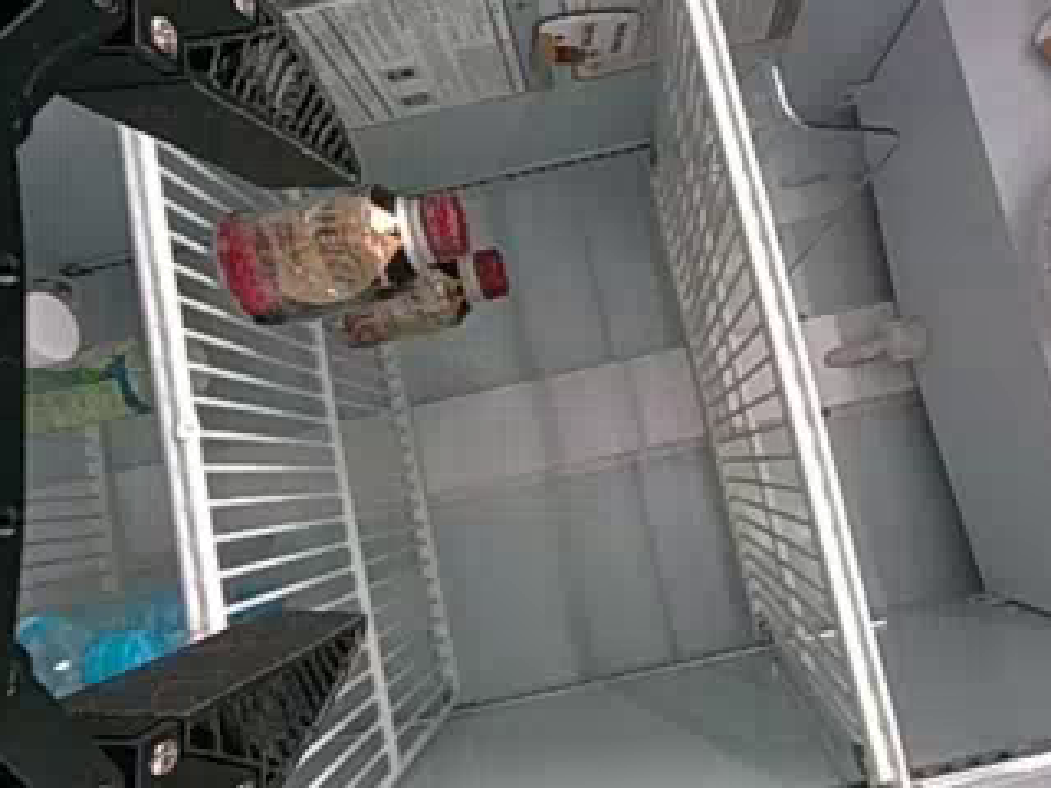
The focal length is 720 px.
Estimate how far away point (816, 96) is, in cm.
64.1
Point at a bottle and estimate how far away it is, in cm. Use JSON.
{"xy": [468, 280], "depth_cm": 53.1}
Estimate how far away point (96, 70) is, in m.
0.115
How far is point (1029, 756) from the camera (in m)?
0.332
